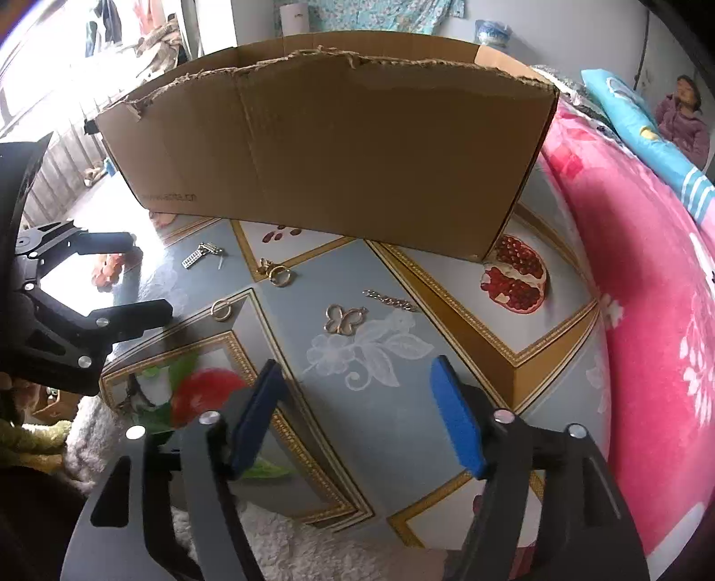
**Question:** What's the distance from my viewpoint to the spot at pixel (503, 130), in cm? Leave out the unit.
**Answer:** 8.5

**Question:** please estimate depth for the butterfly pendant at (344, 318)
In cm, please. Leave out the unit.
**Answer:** 14.0

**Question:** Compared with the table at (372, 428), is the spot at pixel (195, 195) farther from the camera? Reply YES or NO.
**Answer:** YES

